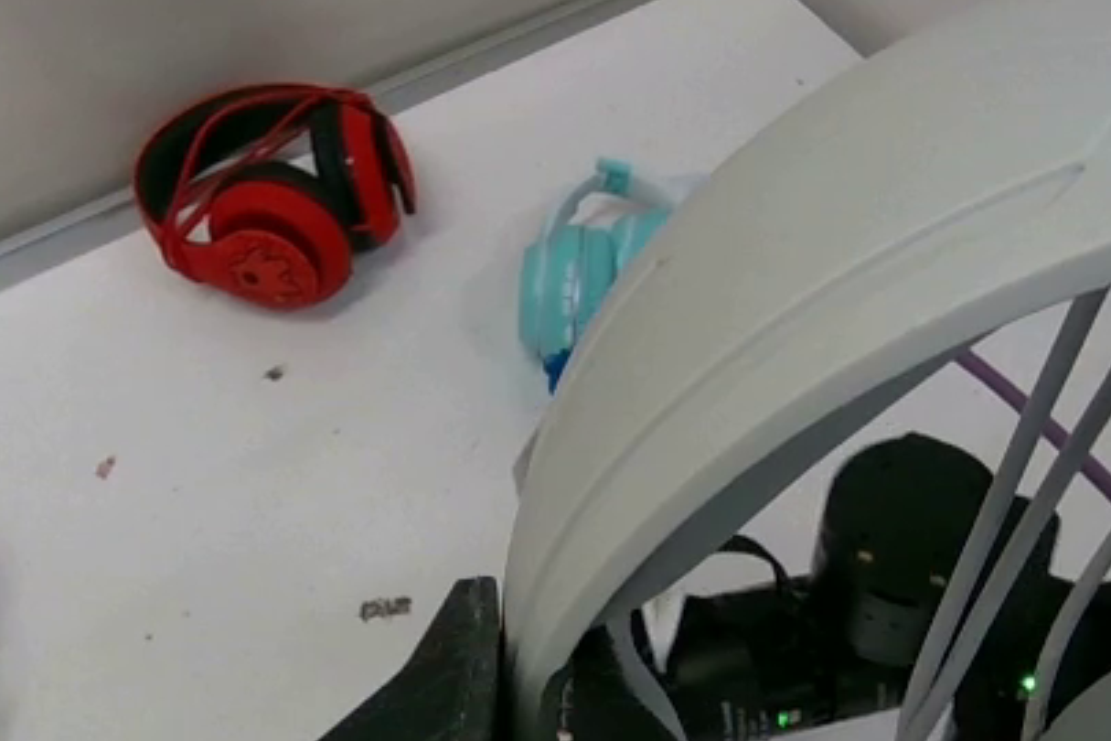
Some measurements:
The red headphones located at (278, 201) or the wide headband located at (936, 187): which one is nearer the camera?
The wide headband.

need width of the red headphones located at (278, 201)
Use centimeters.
About 15.7 cm.

